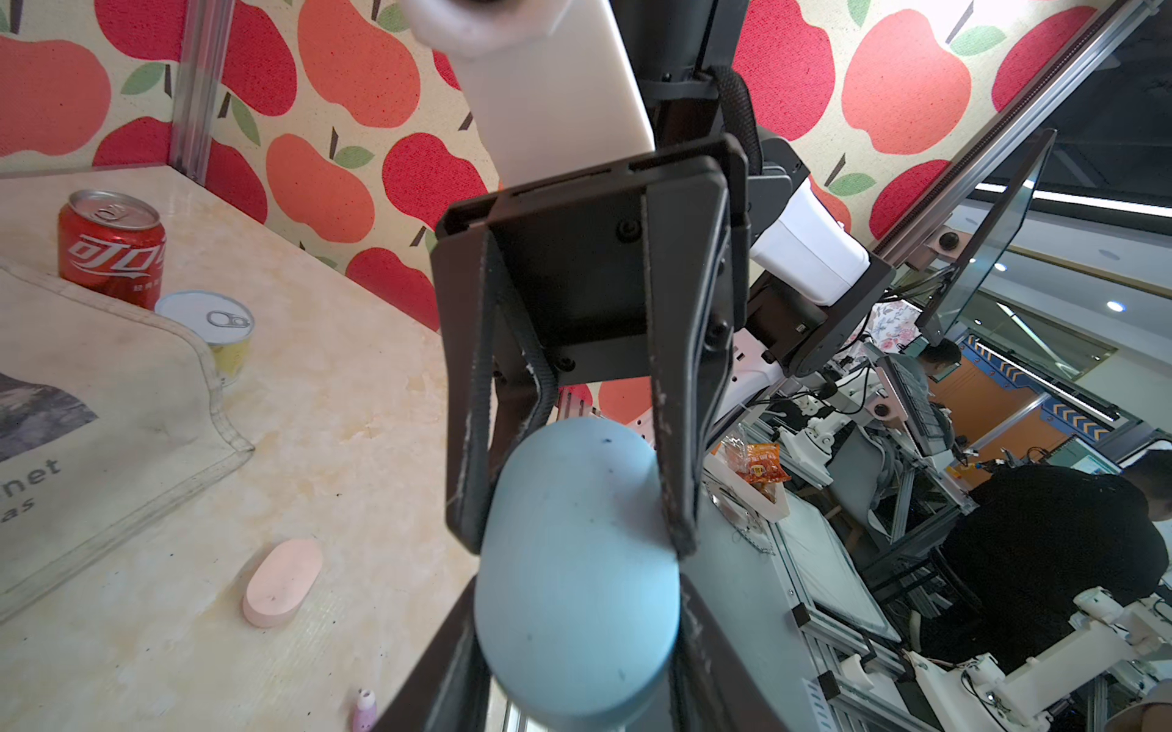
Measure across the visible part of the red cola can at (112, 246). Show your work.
Actual span ≈ 8.7 cm
Edges: (97, 292), (129, 196)
Span in the image = sqrt((129 - 97)^2 + (292 - 196)^2) = 101 px
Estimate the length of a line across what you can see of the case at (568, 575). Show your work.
Actual span ≈ 3.8 cm
Edges: (478, 575), (678, 575)
Span in the image = 678 - 478 = 200 px
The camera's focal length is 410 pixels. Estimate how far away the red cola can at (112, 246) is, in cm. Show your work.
Distance from the camera = focal length * actual span / span in the image = 410 * 8.7 / 101 = 35.3 cm
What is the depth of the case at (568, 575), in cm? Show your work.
Distance from the camera = focal length * actual span / span in the image = 410 * 3.8 / 200 = 7.8 cm
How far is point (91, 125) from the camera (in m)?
0.55
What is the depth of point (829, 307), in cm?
37.4
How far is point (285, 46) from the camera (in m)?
0.62
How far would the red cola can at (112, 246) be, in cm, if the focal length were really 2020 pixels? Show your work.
Distance from the camera = focal length * actual span / span in the image = 2020 * 8.7 / 101 = 174.0 cm
